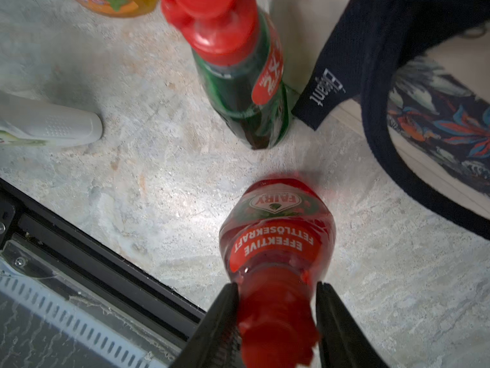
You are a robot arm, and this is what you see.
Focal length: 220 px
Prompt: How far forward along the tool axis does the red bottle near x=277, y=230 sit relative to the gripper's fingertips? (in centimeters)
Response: 2.8

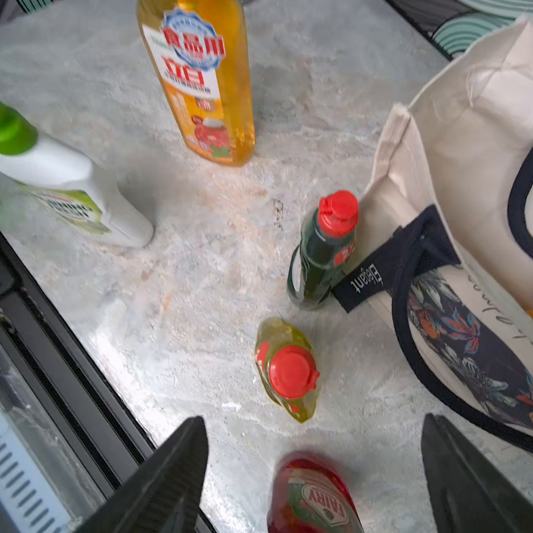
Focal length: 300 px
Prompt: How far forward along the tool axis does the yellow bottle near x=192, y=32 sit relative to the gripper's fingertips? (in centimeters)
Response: 24.6

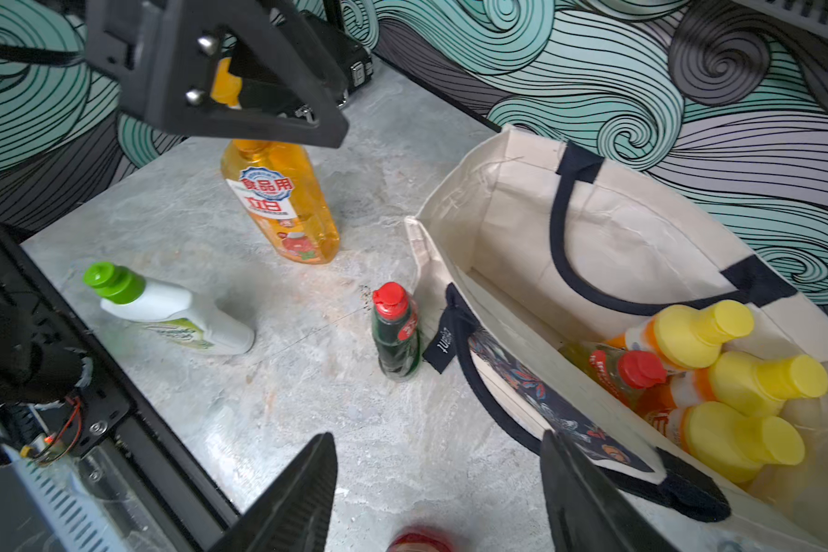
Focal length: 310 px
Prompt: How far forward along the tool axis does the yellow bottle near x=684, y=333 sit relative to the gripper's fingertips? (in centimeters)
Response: 15.3

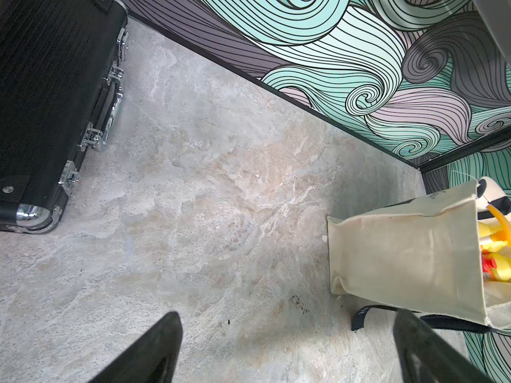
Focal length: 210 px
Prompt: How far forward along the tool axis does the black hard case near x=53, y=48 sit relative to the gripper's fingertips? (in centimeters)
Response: 21.6

